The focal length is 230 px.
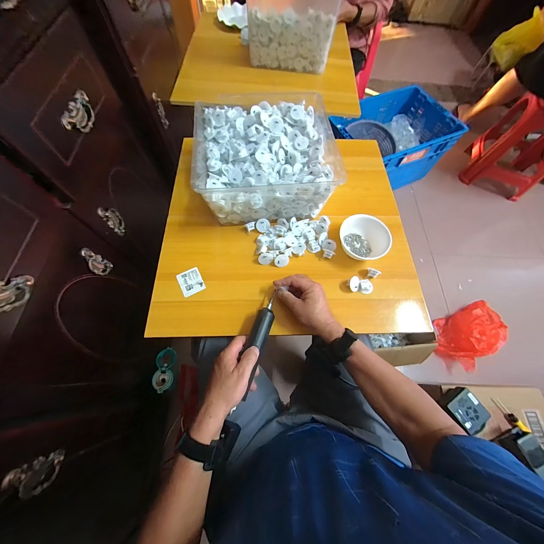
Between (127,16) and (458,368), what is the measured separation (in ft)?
4.575

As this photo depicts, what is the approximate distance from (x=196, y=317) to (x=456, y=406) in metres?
0.633

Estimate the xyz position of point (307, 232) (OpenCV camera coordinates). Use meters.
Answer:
(0.086, -0.095, 0.550)

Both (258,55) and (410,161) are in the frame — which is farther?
(410,161)

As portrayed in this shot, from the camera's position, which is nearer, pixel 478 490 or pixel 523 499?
pixel 523 499

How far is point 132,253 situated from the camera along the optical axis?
603mm

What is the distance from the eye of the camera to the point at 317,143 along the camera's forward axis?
1.769 feet

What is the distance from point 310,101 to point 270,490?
2.492 feet

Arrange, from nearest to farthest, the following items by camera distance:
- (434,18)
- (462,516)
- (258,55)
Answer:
(462,516) → (258,55) → (434,18)

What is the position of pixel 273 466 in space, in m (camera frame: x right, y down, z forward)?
(0.002, 0.301, 0.356)

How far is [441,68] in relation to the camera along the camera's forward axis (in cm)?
179.4

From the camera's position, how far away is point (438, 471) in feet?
0.913

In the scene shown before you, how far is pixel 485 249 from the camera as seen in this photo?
1.152 meters

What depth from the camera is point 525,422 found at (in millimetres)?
552

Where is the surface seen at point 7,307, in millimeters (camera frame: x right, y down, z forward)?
(-359, 49, 312)

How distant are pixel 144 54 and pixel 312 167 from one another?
0.490 m

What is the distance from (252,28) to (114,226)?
68.6 cm

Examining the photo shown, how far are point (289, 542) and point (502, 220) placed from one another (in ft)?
5.220

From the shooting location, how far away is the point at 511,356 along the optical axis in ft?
3.045

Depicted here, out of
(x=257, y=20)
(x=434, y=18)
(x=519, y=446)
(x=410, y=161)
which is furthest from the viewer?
(x=434, y=18)

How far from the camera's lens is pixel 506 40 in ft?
4.197

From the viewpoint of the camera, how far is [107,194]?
20.31 inches
